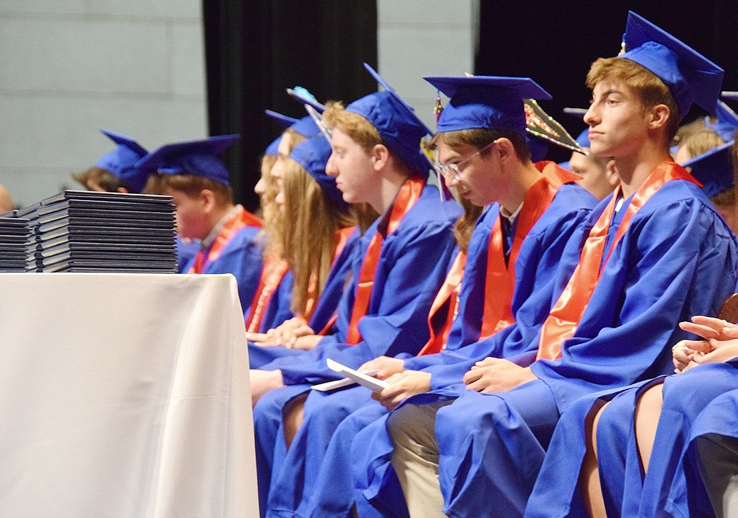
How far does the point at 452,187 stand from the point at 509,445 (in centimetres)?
198

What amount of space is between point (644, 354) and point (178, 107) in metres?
9.10

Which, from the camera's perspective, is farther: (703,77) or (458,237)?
(458,237)

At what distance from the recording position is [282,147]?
9.58 m

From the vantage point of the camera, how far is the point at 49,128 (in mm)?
14320

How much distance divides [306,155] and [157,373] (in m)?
4.45

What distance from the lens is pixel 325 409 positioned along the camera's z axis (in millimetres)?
6914

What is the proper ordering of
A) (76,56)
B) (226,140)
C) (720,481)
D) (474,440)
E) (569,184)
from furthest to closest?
(76,56) > (226,140) > (569,184) > (474,440) > (720,481)

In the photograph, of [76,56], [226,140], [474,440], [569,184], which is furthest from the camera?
[76,56]

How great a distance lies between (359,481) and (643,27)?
1.45m

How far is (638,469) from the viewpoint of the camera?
4.71m

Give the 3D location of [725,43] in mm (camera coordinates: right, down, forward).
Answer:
(1431, -863, 9250)

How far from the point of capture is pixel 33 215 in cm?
518

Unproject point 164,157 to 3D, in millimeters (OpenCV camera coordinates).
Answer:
(-958, -477, 10805)

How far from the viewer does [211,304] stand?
15.7 feet

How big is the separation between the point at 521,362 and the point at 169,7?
837 centimetres

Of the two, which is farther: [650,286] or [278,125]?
[278,125]

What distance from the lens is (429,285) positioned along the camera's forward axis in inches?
302

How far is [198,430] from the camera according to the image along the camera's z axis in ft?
15.5

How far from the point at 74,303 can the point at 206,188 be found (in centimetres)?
624

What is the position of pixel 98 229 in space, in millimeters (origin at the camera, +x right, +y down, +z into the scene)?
(-569, -61, 4840)

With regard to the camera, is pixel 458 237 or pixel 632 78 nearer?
pixel 632 78

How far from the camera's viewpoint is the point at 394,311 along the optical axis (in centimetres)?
770
